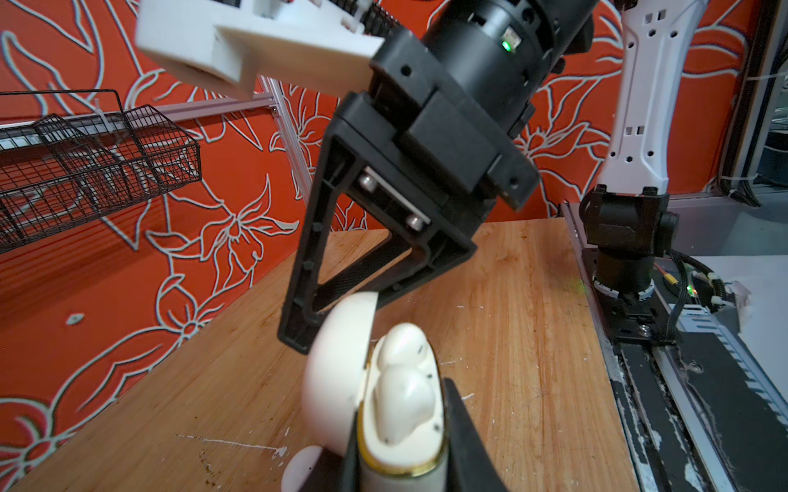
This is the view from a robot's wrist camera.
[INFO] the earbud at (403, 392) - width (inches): 0.6
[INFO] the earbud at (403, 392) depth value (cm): 6.7
